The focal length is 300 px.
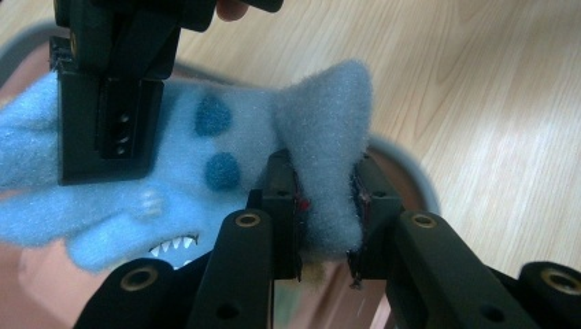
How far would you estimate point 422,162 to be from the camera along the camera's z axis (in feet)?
0.682

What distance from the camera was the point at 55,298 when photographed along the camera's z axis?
22.1 centimetres

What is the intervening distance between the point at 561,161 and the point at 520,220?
49 millimetres

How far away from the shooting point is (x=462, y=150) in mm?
206

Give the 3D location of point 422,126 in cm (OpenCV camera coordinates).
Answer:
(9.6, -2.8, 21.5)

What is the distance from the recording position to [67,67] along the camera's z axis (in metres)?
0.077

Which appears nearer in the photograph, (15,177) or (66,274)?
(15,177)

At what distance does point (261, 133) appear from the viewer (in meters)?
0.095

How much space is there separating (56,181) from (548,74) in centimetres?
29.3

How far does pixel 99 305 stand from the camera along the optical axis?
50 mm

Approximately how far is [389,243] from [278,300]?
139 millimetres

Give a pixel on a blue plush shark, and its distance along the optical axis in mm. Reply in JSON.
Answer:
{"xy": [226, 150], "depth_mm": 94}

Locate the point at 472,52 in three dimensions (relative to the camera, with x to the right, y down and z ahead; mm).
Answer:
(139, -86, 226)

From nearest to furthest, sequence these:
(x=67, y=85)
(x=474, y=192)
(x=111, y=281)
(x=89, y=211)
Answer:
(x=111, y=281), (x=67, y=85), (x=89, y=211), (x=474, y=192)

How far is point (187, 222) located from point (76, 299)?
19.3 cm

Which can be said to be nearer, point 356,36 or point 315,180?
point 315,180

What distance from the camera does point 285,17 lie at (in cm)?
26.5

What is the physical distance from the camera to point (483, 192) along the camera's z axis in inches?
7.70
